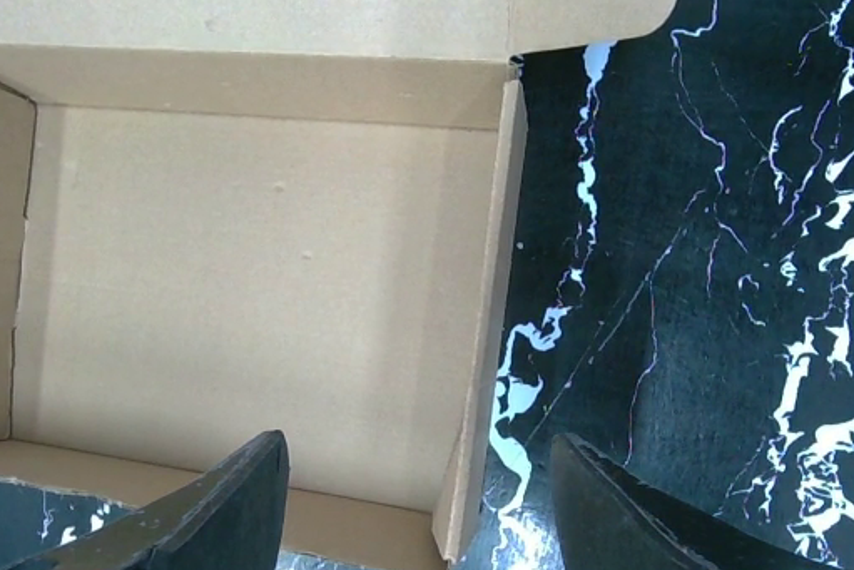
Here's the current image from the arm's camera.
Which way should the wrist camera pan, right or left, to bring the paper box at column 214, row 183 to the middle of the image? Format: JSON
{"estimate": "left"}
If you stood in front of the camera looking at it, would the paper box at column 214, row 183 be on your right? Format: JSON
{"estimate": "yes"}
